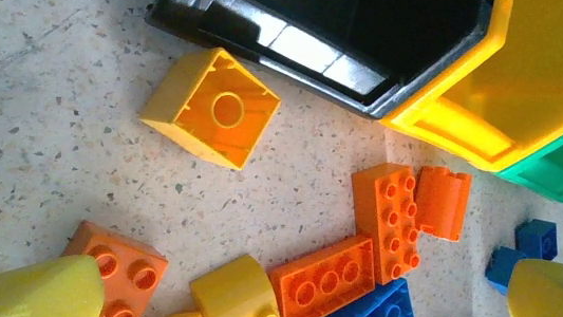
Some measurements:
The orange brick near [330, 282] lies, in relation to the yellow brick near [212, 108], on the right side of it in the image.
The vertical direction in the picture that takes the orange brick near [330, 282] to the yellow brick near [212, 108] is up.
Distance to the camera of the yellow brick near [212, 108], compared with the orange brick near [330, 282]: closer.
